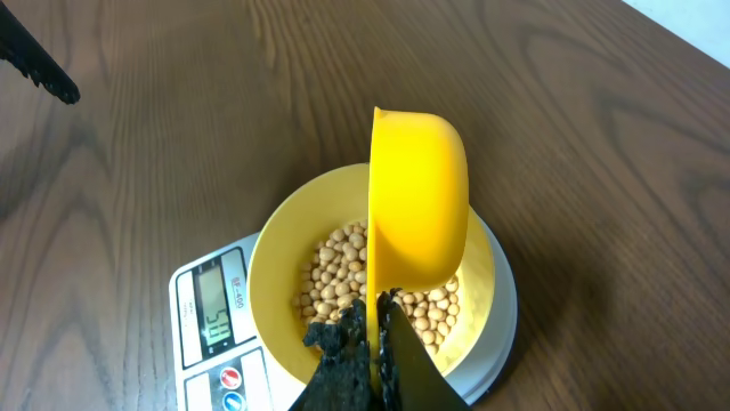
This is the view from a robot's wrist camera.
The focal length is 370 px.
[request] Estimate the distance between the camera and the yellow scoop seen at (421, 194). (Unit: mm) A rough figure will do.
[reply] approx. 103 millimeters
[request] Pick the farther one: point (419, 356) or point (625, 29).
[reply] point (625, 29)
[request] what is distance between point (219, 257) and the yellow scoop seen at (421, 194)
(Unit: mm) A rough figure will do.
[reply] approx. 206 millimeters
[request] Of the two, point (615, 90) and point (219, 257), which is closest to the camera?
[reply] point (219, 257)
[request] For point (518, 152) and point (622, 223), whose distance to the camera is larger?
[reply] point (518, 152)
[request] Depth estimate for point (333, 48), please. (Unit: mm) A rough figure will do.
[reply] approx. 398 millimeters
